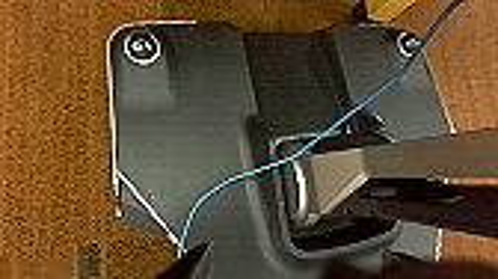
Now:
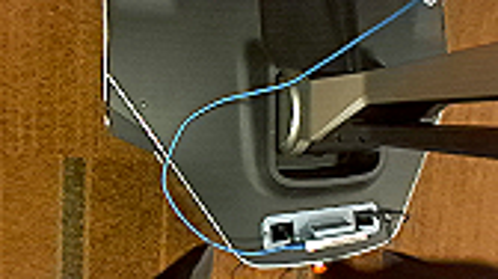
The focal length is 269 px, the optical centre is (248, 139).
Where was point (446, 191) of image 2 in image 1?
hidden
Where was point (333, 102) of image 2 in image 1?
[335, 177]
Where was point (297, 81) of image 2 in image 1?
[299, 155]
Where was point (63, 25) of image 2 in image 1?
[75, 120]
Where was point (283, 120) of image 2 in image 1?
[290, 192]
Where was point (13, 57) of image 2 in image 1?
[30, 155]
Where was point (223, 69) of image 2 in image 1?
[226, 149]
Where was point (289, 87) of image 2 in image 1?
[291, 161]
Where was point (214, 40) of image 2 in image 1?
[214, 123]
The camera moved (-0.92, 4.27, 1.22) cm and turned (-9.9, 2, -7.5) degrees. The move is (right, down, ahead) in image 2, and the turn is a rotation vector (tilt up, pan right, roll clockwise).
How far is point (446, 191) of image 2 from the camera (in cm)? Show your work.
In image 1: hidden, so can't triangulate
Depth by eye ≈ 100.9 cm
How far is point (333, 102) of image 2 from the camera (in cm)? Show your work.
In image 1: (335, 177)
Lens distortion: small
With the camera's turn undone = (335, 177) rotated by (9.9, -2, 7.5) degrees = (321, 140)
Parallax in y = 140 − 102 = 38 px
Pixels from centre = 140 − 139 = 1 px
Depth = (focal length × move down − pixels from centre × move ahead) ÷ parallax = (269 × 4.27 − 1 × 1.22) ÷ 38 = (1148.63 − 1.22) ÷ 38 = 1147.41 ÷ 38 = 30.2 cm
